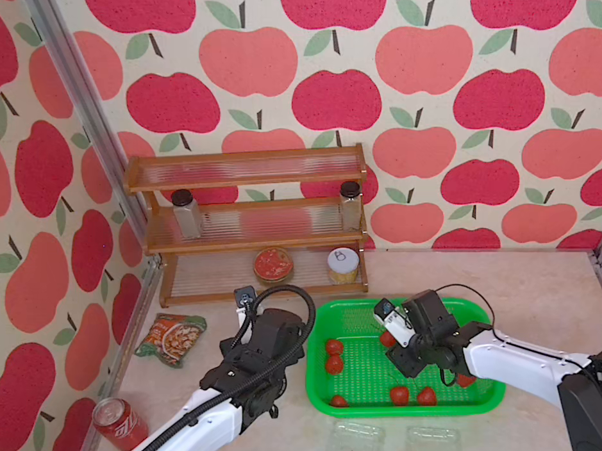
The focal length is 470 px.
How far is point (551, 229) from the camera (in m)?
1.22
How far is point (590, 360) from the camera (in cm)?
55.0
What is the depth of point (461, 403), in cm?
96.0
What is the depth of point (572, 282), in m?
1.17
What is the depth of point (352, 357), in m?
1.03
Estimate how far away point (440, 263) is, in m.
1.23
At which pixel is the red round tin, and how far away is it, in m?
(272, 267), 1.140 m
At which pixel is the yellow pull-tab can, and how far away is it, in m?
(343, 263), 1.125 m
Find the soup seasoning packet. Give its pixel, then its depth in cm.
(172, 337), 104.2 cm
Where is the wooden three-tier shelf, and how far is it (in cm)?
(254, 223), 118.4 cm
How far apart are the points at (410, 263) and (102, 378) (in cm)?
77.0
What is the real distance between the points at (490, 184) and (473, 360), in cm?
59.6
